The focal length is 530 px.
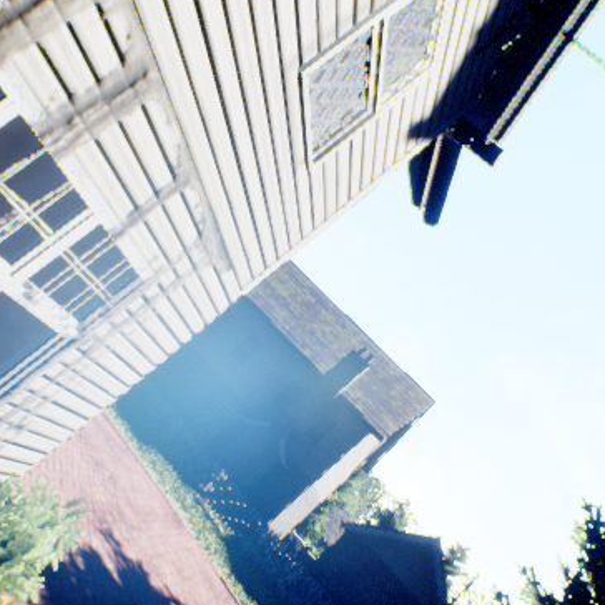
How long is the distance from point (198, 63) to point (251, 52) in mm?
407

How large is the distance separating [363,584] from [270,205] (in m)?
19.4

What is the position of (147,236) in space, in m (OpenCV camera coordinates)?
(-1.14, -0.45, 3.96)

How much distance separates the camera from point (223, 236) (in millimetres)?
4659

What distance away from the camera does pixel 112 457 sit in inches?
502

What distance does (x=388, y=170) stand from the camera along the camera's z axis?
6022 millimetres

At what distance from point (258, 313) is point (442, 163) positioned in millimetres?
18475

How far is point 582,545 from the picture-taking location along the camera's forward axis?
15458 mm

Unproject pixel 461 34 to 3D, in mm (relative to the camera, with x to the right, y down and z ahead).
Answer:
(1416, -2359, 5213)

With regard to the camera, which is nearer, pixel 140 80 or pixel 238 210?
pixel 140 80

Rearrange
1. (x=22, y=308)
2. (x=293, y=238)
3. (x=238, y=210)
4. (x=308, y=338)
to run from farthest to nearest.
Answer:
(x=308, y=338), (x=293, y=238), (x=238, y=210), (x=22, y=308)

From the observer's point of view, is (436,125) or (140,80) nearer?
(140,80)

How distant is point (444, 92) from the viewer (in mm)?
5755

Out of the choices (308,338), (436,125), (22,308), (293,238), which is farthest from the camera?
(308,338)

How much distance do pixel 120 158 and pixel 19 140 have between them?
5.53m

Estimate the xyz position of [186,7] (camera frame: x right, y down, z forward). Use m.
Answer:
(-0.61, -1.51, 3.02)

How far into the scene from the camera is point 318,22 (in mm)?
3794

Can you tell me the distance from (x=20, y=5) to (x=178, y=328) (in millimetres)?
3112

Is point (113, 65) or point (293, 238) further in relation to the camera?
point (293, 238)

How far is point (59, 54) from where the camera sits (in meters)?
2.68

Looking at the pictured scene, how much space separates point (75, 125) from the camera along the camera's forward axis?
2.97m

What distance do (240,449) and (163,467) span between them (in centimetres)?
525

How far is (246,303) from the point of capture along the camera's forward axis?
25300 mm
